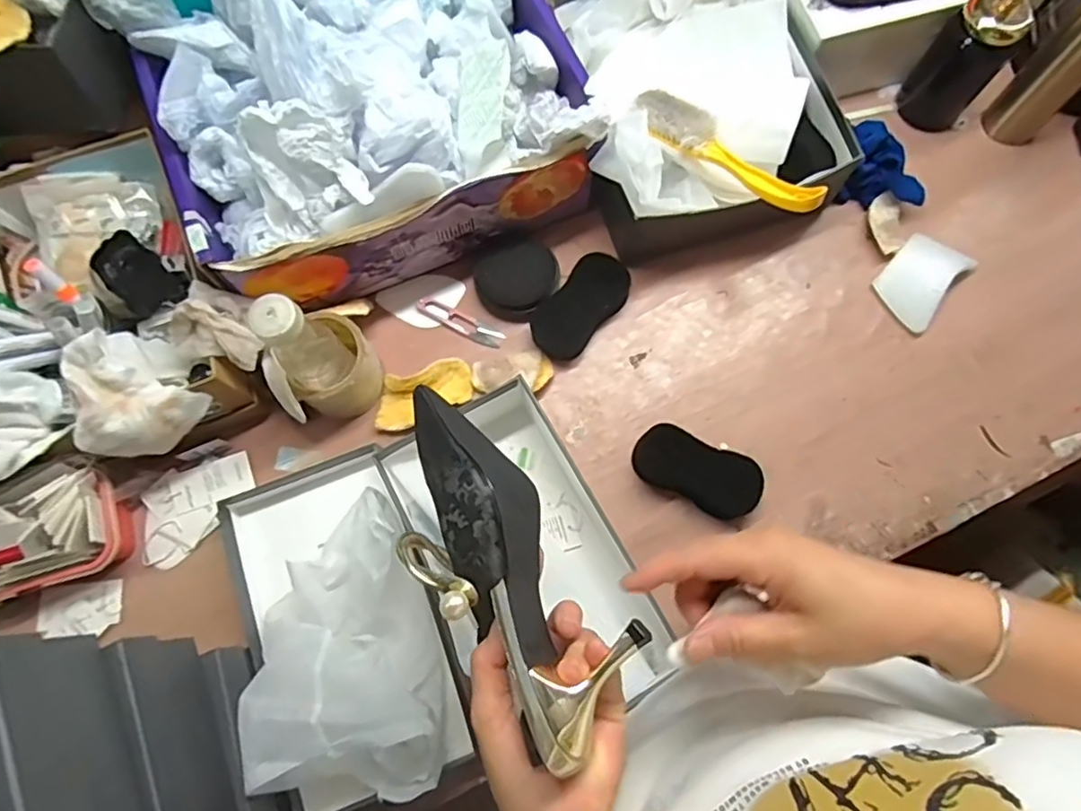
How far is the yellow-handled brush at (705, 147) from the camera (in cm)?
63.5
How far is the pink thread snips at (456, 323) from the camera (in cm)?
69.4
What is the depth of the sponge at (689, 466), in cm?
63.6
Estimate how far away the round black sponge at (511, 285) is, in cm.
69.0
